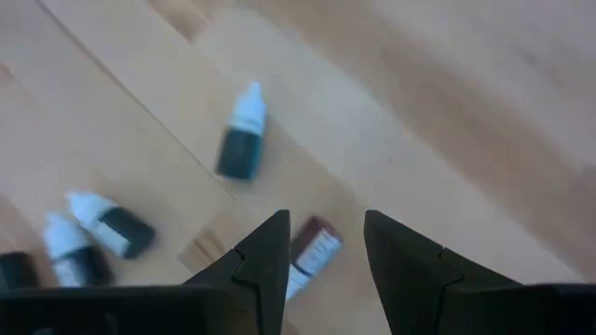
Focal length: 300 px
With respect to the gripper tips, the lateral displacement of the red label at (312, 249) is 0.5 centimeters left.
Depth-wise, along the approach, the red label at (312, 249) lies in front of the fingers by 1.7 centimeters.
